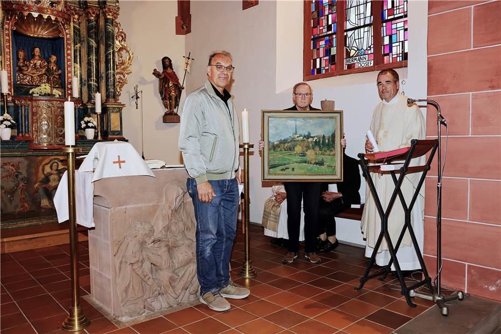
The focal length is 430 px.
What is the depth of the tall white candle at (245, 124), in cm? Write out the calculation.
Edge pixels: (244, 108), (246, 143)
True span ≈ 33.3 cm
Span in pixels = √((246 - 244)² + (143 - 108)²) = 35 px
Depth = focal length · true span / span in pixels = 430 · 33.3 / 35 = 409.1 cm
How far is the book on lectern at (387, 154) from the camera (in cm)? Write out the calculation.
Edge pixels: (365, 157), (408, 150)
True span ≈ 35.5 cm
Span in pixels = √((408 - 365)² + (157 - 150)²) = 44 px
Depth = focal length · true span / span in pixels = 430 · 35.5 / 44 = 346.9 cm
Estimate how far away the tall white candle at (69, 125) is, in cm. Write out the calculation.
Edge pixels: (69, 98), (70, 146)
True span ≈ 35.0 cm
Span in pixels = √((70 - 69)² + (146 - 98)²) = 48 px
Depth = focal length · true span / span in pixels = 430 · 35.0 / 48 = 313.5 cm
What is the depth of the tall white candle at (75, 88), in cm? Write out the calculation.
Edge pixels: (74, 76), (76, 98)
True span ≈ 35.4 cm
Span in pixels = √((76 - 74)² + (98 - 76)²) = 22 px
Depth = focal length · true span / span in pixels = 430 · 35.4 / 22 = 691.9 cm
